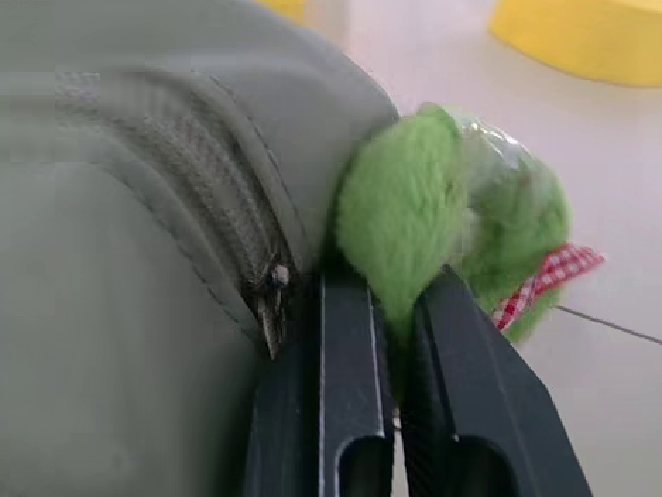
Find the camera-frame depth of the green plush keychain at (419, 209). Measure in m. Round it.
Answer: 0.07 m
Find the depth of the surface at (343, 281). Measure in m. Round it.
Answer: 0.07 m
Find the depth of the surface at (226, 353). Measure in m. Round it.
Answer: 0.07 m
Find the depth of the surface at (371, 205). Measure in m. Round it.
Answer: 0.07 m
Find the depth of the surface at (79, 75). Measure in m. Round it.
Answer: 0.07 m
